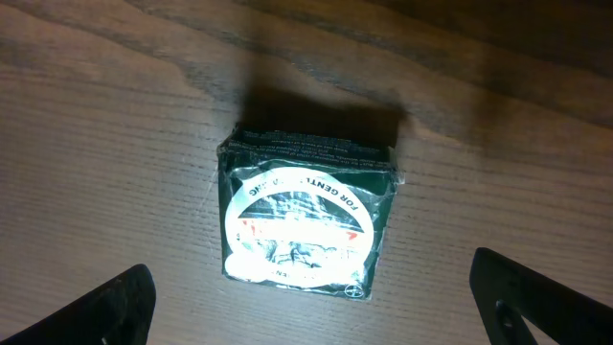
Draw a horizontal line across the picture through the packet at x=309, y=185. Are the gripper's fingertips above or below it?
below
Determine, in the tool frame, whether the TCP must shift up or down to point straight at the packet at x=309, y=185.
up
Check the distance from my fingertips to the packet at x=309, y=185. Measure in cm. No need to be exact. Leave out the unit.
3
